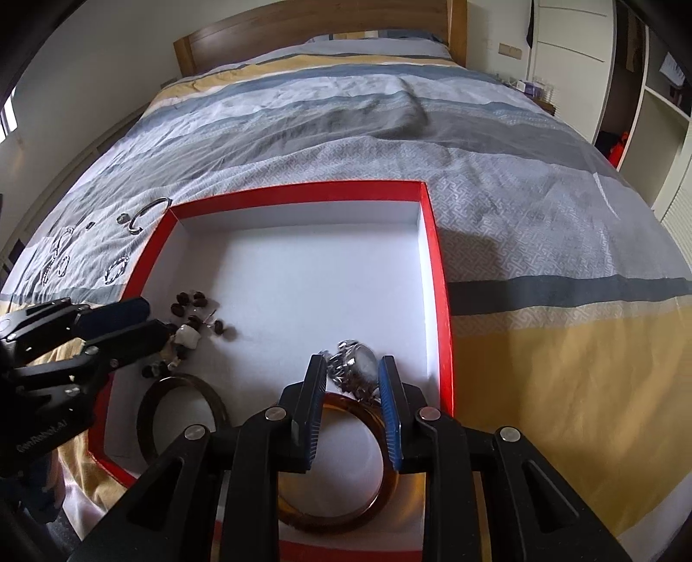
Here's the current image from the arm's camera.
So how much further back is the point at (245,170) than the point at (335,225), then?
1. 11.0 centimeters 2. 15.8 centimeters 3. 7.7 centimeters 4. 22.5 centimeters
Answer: 3
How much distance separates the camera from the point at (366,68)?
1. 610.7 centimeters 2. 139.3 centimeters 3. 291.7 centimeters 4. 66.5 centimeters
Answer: 4
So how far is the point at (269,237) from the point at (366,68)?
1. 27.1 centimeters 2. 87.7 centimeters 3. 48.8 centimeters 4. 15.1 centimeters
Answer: 2
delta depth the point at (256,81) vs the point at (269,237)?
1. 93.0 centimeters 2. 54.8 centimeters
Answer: 2
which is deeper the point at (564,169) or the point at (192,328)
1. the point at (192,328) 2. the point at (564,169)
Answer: 2
